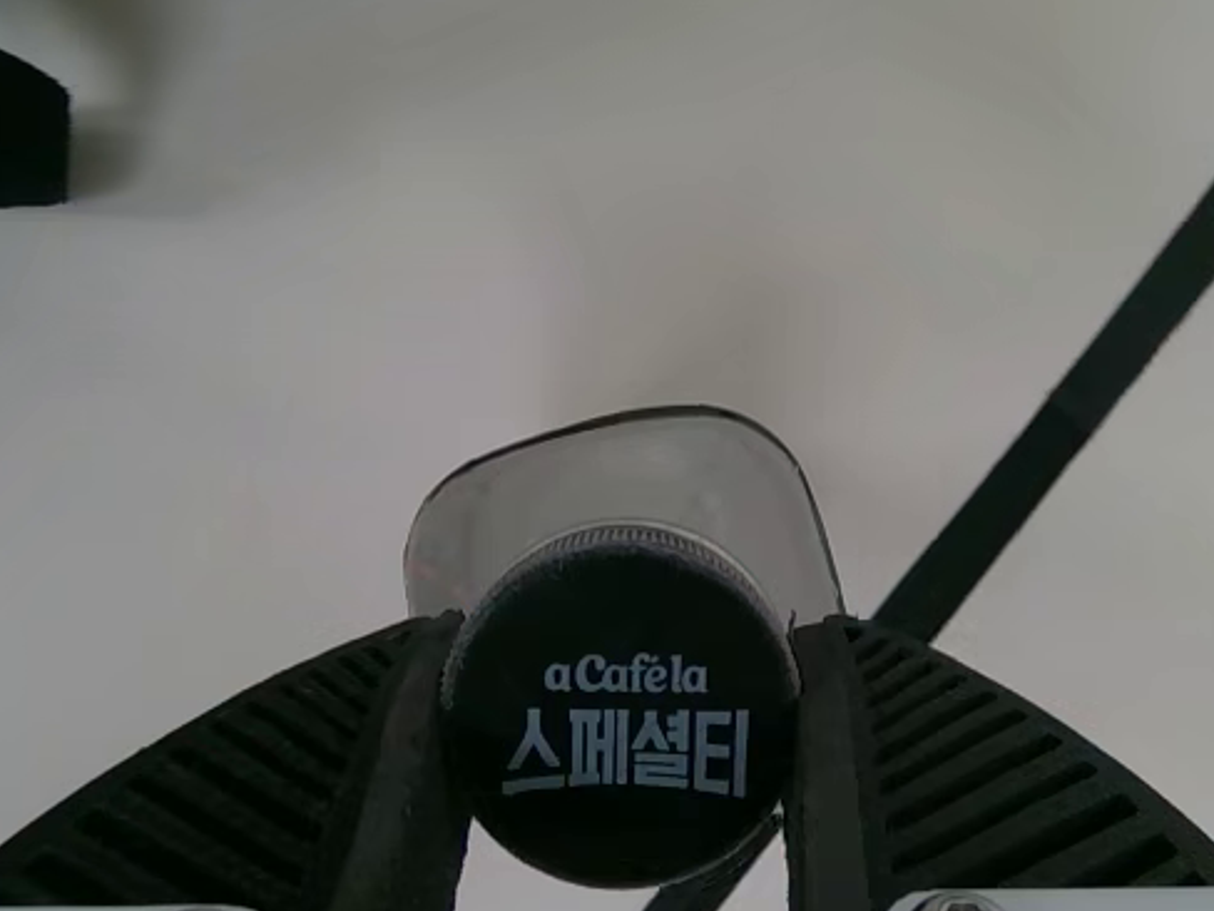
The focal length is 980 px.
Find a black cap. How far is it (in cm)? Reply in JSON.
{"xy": [618, 680], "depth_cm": 10.3}
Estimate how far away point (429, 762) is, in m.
0.097
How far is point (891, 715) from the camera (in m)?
0.098
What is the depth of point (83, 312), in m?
0.281
